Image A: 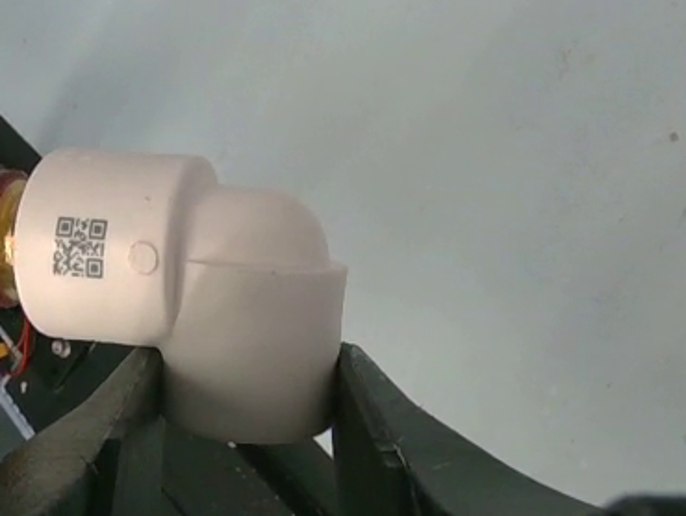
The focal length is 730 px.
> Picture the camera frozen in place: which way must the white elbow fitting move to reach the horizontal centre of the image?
right
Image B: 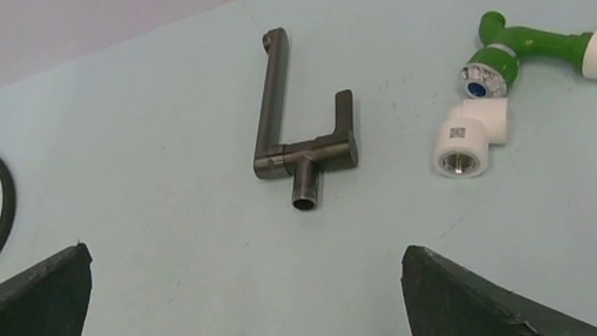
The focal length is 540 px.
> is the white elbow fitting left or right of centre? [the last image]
right
